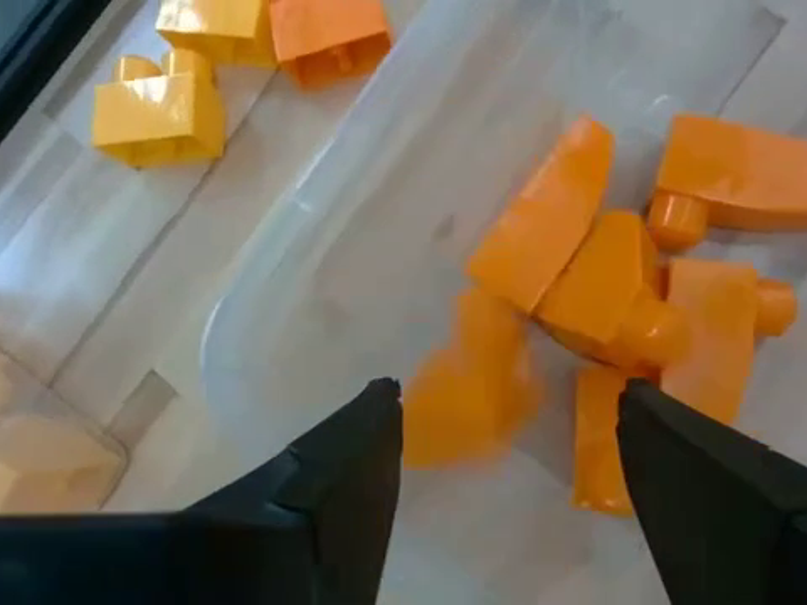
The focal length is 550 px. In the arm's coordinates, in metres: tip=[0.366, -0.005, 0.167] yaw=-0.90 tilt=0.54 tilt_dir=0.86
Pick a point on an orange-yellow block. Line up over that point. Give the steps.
Orange-yellow block: at (474, 387)
Where the gripper would land: (521, 404)
Gap right in the image ≈ -0.019 m
Gap up in the image ≈ 0.008 m
Image right, in the arm's axes = (cos(yaw), sin(yaw)) = (cos(-0.90), sin(-0.90)) = (0.622, -0.783)
Image up, in the arm's axes = (-sin(yaw), cos(yaw)) = (0.783, 0.622)
Move = gap right × image right + gap up × image up = -0.019 × (0.622, -0.783) + 0.008 × (0.783, 0.622) = (-0.006, 0.020) m
Goal = tip + move = (0.366, -0.005) + (-0.006, 0.020) = (0.360, 0.015) m
Length of the move = √((-0.006)² + 0.020²) = 0.021 m
Lined up already (within 0.02 m)? 0.021 ≥ 0.02, so no
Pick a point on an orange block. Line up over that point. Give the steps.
Orange block: at (522, 254)
Where the gripper would land: (521, 404)
Gap right in the image ≈ 0.001 m
Gap up in the image ≈ 0.069 m
Image right, in the arm's axes = (cos(yaw), sin(yaw)) = (cos(-0.90), sin(-0.90)) = (0.622, -0.783)
Image up, in the arm's axes = (-sin(yaw), cos(yaw)) = (0.783, 0.622)
Move = gap right × image right + gap up × image up = 0.001 × (0.622, -0.783) + 0.069 × (0.783, 0.622) = (0.055, 0.042) m
Goal = tip + move = (0.366, -0.005) + (0.055, 0.042) = (0.421, 0.037) m
Length of the move = √(0.055² + 0.042²) = 0.069 m
Lined up already (within 0.02 m)? 0.069 ≥ 0.02, so no
